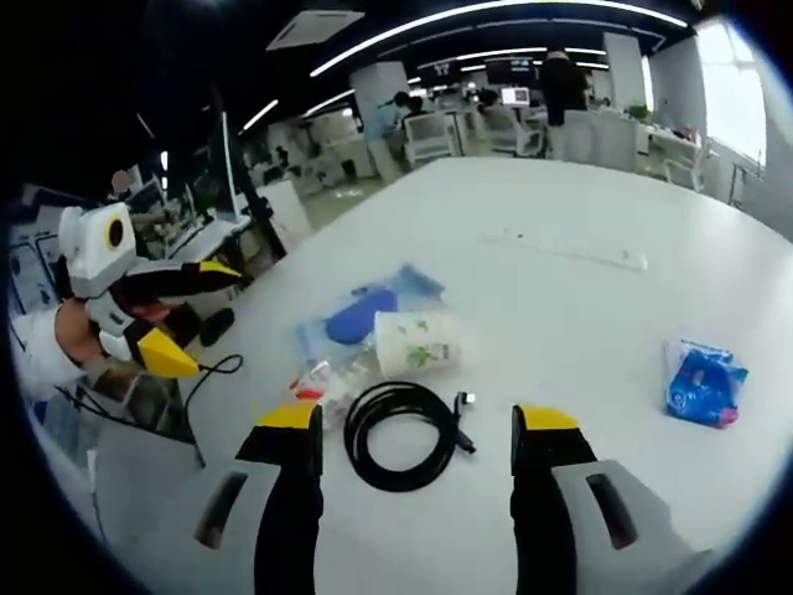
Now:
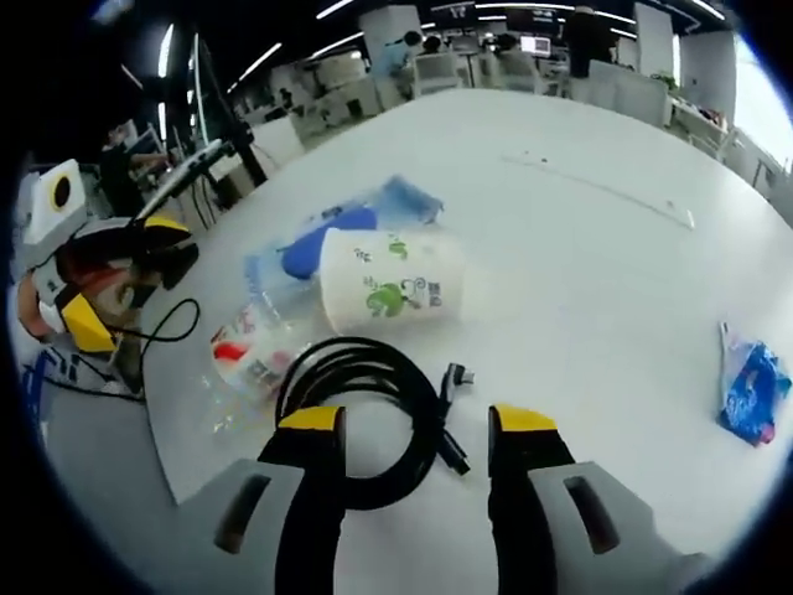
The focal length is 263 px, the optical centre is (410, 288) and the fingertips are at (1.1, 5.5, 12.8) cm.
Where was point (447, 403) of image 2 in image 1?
[458, 415]
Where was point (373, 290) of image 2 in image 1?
[410, 352]
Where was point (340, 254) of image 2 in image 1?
[388, 330]
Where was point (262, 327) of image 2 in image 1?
[332, 378]
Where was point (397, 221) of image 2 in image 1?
[413, 301]
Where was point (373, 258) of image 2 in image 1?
[408, 332]
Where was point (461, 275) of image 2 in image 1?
[461, 339]
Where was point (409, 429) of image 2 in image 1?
[436, 435]
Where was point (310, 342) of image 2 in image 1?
[366, 387]
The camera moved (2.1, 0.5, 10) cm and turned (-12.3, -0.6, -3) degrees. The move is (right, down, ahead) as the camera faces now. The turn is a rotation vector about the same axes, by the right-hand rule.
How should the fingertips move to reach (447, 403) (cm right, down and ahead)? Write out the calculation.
Match in image 1: (458, 415)
Lens distortion: too large to triangulate
Depth by eye ≈ 13.3 cm
Right of the camera ≈ 2.0 cm
Down from the camera ≈ 6.3 cm
From the fingertips = (right, down, depth) − fingertips = (2.0, 6.3, 13.3) − (1.1, 5.5, 12.8) = (0.9, 0.8, 0.5) cm
Between the fingers? maybe
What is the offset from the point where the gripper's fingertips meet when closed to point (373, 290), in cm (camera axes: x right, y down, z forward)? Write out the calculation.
Match in image 1: (410, 352)
Lens distortion: small
Corrected for the turn = (410, 352) rotated by (12.3, 0.6, 3) degrees = (411, 294)
Disparity in x = 411 − 373 = 38 px
Pixels from centre = 411 − 410 = 1 px
Depth = (focal length × move right − pixels from centre × move ahead) / disparity = (263 × 2.1 − 1 × 10) / 38 = (552.3 − 10) / 38 = 542.3 / 38 = 14.3 cm
Right of the camera = (x − centre x) × depth / focal length = (373 − 410) × 14.3 / 263 = -2.0 cm
Down from the camera = (y − centre y) × depth / focal length = (290 − 288) × 14.3 / 263 = 0.1 cm
From the fingertips = (right, down, depth) − fingertips = (-2.0, 0.1, 14.3) − (1.1, 5.5, 12.8) = (-3.1, -5.4, 1.5) cm
Between the fingers? no
